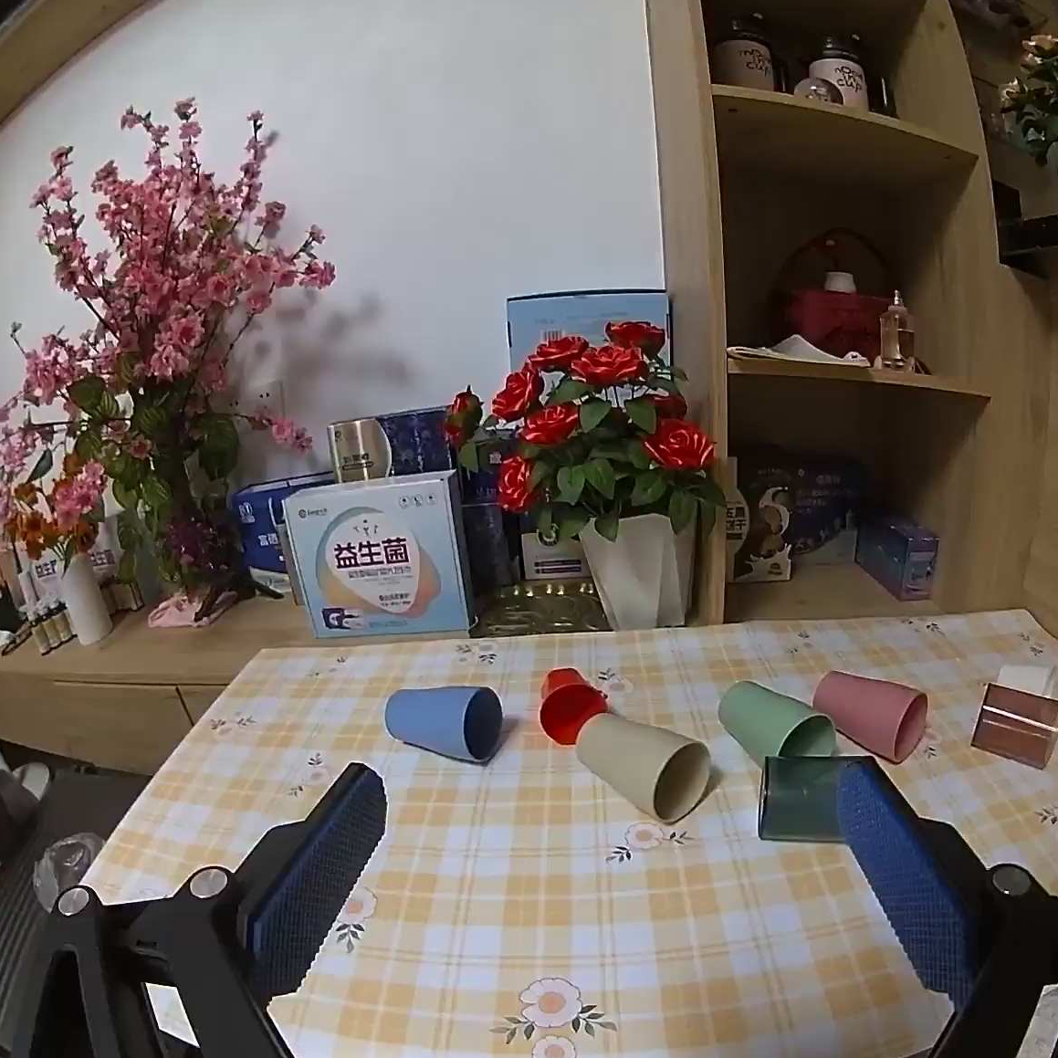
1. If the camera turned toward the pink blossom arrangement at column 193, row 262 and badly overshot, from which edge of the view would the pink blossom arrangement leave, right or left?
Right
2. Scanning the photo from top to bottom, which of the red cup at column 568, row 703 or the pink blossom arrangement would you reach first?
The pink blossom arrangement
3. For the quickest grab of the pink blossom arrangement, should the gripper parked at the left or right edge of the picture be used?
Left
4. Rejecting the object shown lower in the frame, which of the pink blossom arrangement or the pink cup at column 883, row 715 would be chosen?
The pink blossom arrangement
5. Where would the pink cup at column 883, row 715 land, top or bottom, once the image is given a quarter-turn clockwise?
Bottom
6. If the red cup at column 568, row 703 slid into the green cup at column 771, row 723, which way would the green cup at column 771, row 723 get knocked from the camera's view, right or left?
Right
